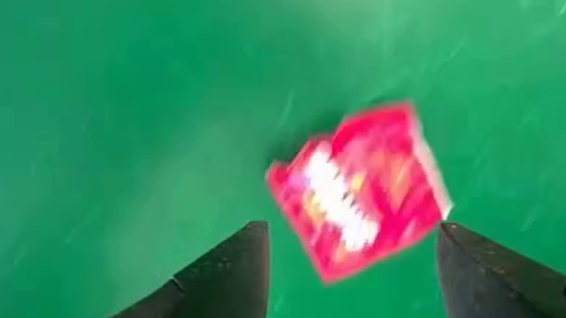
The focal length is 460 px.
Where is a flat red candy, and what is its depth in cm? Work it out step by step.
Pixel: (361, 190)
Edges: (292, 226), (432, 154)
Span in pixels = √((432 − 292)² + (226 − 154)²) = 157 px
Real span ≈ 7.7 cm
Distance from the camera = focal length × real span / span in pixels = 460 × 7.7 / 157 = 22.6 cm
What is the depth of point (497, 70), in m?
0.220
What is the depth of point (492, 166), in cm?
23.8
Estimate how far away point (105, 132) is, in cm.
19.1
